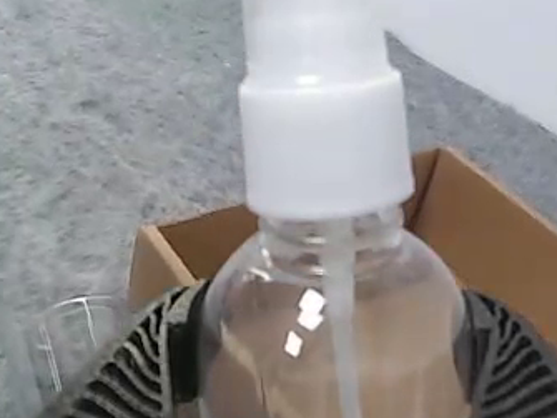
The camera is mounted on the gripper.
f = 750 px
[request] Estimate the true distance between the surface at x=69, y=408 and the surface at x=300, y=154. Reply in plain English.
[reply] Straight line: 1.7 inches.
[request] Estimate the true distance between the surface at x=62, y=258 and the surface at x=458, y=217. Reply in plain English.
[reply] Straight line: 7.2 inches.
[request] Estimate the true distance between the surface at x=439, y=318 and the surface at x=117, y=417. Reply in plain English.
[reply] Straight line: 1.8 inches.
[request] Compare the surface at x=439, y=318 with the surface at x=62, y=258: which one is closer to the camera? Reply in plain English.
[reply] The surface at x=439, y=318, I think.
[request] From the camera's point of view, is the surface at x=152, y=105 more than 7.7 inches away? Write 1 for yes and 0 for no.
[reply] 1
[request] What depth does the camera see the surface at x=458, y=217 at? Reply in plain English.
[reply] Depth: 14.2 inches.
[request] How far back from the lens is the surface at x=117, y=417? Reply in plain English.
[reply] Maybe 3.9 inches.
